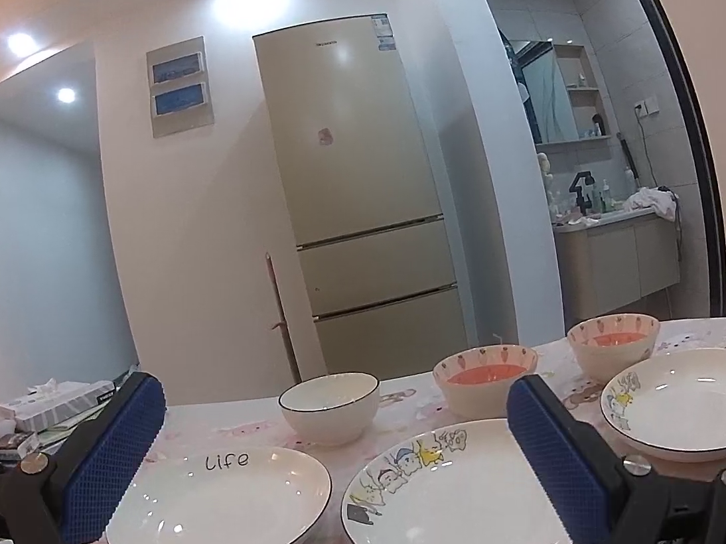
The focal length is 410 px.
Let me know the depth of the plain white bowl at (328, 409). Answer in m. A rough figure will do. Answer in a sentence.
From where the picture was taken, the plain white bowl at (328, 409) is about 0.40 metres away.
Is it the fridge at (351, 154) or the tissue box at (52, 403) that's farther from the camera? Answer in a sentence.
In this photo, of the fridge at (351, 154) and the tissue box at (52, 403), the more distant one is the fridge.
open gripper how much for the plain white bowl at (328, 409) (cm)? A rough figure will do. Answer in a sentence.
From the image, the width of the plain white bowl at (328, 409) is estimated at 10 centimetres.
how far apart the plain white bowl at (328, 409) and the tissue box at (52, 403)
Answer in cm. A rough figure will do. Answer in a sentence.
The straight-line distance between the plain white bowl at (328, 409) and the tissue box at (52, 403) is 44 centimetres.
